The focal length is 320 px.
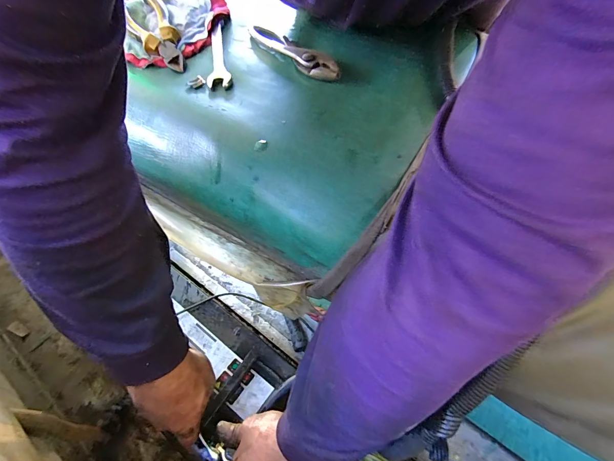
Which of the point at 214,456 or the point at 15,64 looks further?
the point at 214,456

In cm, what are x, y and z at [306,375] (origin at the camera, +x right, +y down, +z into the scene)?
(0.0, 12.0, 26.5)

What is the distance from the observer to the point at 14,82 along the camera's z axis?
0.537 feet

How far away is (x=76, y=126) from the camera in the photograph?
0.192 metres

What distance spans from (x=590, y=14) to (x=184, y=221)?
1.111 ft

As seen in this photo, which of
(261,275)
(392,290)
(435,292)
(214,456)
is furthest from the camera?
(214,456)

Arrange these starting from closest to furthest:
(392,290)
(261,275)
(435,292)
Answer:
(435,292), (392,290), (261,275)

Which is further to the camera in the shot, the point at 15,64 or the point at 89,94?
the point at 89,94

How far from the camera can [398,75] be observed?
1.057ft

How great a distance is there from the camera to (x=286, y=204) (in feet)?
0.870

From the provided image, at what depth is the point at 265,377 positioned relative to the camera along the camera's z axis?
1.437 ft

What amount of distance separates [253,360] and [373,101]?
0.366 m

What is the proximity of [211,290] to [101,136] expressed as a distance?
16.83 inches

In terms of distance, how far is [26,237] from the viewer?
19.8 cm

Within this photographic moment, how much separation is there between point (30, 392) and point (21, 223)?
46.5 centimetres

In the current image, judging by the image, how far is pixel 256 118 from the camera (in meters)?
0.309

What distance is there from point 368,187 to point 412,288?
0.373 ft

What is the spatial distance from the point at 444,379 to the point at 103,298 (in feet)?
0.775

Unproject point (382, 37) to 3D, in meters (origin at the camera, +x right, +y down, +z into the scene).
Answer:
(0.085, -0.215, 0.356)

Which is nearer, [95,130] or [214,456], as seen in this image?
[95,130]

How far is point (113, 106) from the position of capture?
21.7 centimetres

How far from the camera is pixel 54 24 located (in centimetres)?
16.1

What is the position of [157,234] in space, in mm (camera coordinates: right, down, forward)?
(-134, 4, 288)
